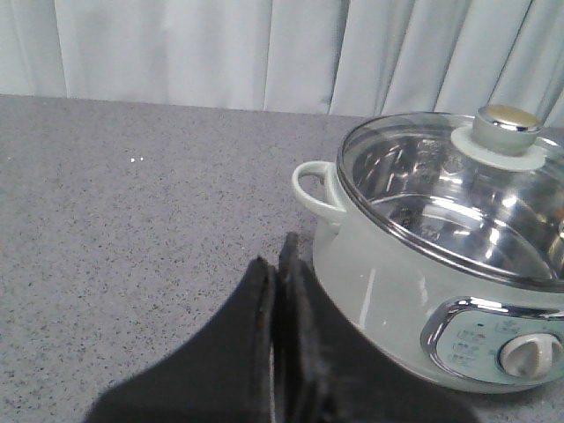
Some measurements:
* **point (73,181) z-depth:** 0.53 metres
* **point (266,367) z-depth:** 0.08 metres
* **point (98,36) z-depth:** 0.65 metres
* **point (255,211) z-depth:** 0.51 metres
* **point (268,351) z-depth:** 0.09 metres
* **point (62,154) z-depth:** 0.57 metres
* **distance from camera to point (443,126):** 0.44 metres
